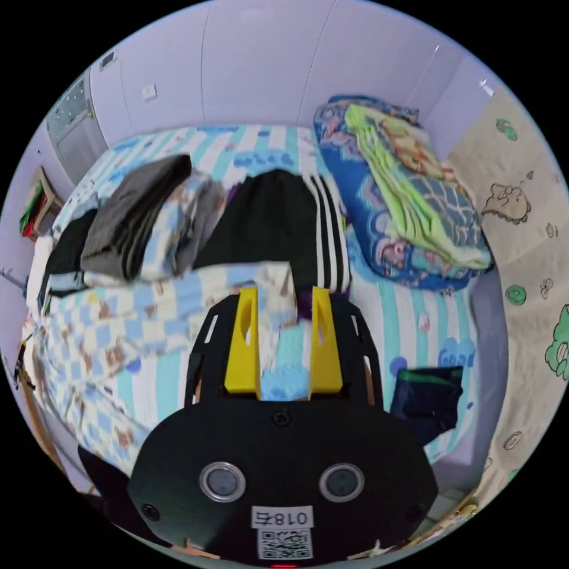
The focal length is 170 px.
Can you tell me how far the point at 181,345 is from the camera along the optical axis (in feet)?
1.05

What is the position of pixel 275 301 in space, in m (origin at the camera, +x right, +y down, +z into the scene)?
(-0.014, 0.020, 0.305)

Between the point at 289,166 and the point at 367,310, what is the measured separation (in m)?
0.57

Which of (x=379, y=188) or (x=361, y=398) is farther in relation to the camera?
(x=379, y=188)

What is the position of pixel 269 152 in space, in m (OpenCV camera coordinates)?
(-0.057, -0.576, 0.555)

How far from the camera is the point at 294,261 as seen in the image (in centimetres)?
30.2

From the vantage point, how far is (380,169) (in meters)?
0.36

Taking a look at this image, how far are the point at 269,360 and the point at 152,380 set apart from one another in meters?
0.29

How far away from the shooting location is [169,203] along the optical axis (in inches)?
11.78

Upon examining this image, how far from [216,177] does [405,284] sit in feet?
2.35

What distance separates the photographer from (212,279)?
297 millimetres

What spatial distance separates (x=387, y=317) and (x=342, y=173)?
476 millimetres

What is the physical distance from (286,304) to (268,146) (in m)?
0.70

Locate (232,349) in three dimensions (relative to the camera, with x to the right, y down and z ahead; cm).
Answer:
(-2.4, 2.8, 7.4)

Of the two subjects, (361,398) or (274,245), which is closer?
(361,398)

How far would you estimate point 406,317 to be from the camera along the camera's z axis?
0.42 m

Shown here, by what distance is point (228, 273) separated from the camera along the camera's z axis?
0.29 meters

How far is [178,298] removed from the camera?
1.018 ft

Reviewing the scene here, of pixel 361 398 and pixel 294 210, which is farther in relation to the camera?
pixel 294 210

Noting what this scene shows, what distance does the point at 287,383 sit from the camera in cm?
33.4

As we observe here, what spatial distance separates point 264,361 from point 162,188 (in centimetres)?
46.1
